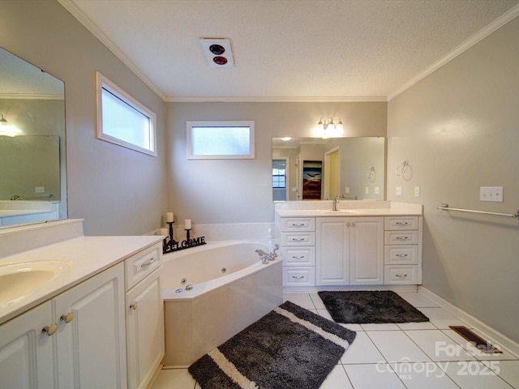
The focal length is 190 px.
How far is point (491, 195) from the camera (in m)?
1.442
